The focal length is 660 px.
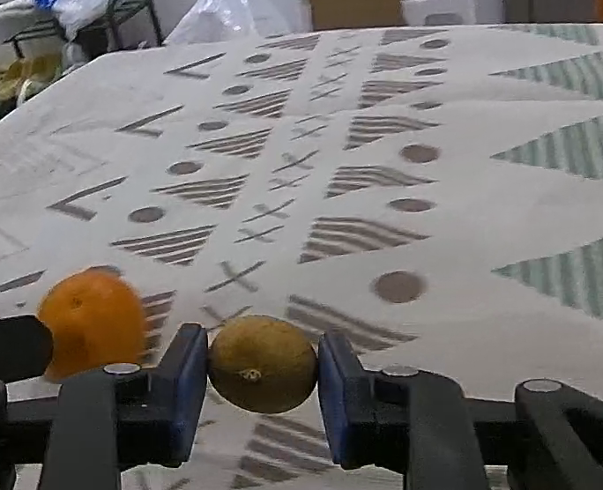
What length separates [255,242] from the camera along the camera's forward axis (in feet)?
0.88

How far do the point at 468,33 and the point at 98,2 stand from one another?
60.08 inches

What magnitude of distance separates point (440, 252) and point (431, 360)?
0.05 metres

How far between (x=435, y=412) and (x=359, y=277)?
0.515ft

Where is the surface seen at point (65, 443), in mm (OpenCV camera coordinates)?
(-28, 25, 74)

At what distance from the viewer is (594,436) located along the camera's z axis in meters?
0.08

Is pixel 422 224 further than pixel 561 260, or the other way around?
pixel 422 224

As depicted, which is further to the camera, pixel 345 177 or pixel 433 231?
pixel 345 177

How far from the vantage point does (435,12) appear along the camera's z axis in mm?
1538

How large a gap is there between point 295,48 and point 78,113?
160 mm

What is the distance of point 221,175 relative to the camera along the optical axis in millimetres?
328

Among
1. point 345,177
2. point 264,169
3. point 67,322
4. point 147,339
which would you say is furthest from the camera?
point 264,169

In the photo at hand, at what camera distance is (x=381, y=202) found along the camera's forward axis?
0.907ft

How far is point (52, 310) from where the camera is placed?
218mm

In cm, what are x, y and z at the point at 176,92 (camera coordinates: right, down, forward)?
(-8.4, -10.3, 43.0)

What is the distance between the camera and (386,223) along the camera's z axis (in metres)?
0.26

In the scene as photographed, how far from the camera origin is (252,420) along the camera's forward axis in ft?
0.68

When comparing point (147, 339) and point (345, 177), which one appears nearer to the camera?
point (147, 339)

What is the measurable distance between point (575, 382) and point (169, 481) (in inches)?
5.08

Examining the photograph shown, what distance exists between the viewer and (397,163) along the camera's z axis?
0.30 metres

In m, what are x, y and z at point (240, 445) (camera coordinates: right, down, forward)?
(-0.019, 0.064, 0.201)

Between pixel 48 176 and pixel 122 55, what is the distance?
0.19 meters

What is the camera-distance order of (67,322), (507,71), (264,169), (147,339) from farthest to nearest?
(507,71) > (264,169) > (147,339) > (67,322)
